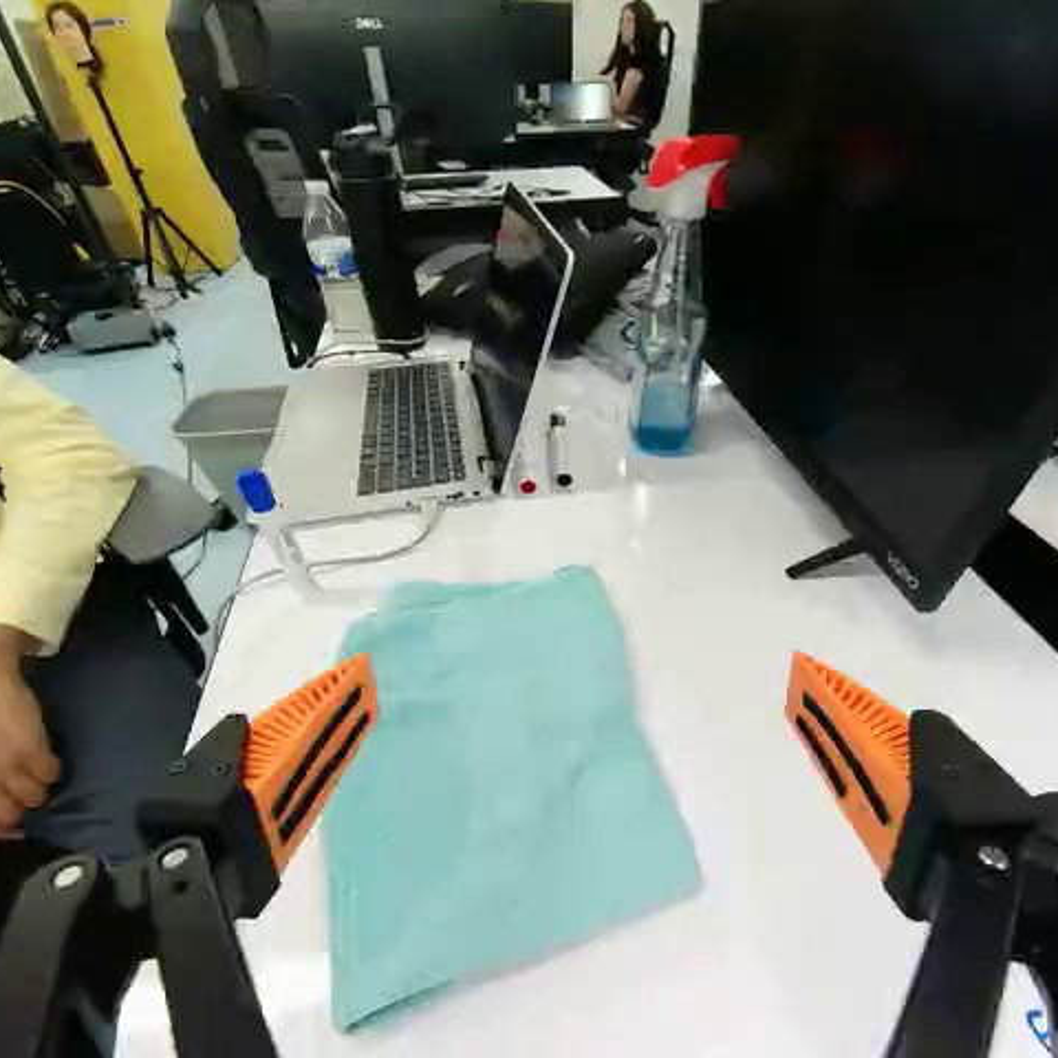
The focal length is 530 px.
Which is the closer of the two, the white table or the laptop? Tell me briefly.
Going with the white table.

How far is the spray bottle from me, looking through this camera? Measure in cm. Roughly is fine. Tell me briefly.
The depth is 49 cm.

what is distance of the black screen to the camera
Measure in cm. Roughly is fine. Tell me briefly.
The depth is 32 cm.

